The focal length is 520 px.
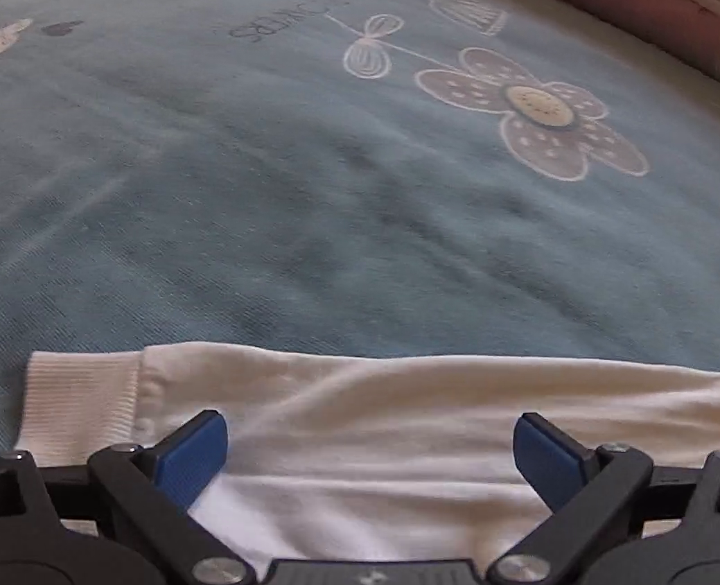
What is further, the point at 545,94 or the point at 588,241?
the point at 545,94

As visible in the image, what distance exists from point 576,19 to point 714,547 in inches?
26.98

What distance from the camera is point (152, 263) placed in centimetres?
19.5

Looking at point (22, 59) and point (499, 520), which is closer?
point (499, 520)

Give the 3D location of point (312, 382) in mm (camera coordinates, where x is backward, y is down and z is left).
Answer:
(-171, 30, 16)

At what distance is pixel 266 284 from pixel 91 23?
1.074 ft

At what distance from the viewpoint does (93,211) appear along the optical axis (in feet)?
0.68

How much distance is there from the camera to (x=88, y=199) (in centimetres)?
21.2

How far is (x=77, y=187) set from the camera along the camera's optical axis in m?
0.22

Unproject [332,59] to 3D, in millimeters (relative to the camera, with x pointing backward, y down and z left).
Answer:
(-337, -163, 20)

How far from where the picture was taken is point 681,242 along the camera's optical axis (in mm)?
269

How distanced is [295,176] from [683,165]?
305mm

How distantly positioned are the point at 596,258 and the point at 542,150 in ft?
0.32

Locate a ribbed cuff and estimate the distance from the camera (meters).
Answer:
(80, 405), 0.146 meters

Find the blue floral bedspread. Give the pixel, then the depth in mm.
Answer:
(308, 142), 262 mm

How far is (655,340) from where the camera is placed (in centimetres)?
21.0

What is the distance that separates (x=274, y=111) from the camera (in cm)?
27.7

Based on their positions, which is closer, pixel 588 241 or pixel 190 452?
pixel 190 452

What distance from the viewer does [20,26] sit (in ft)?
1.13
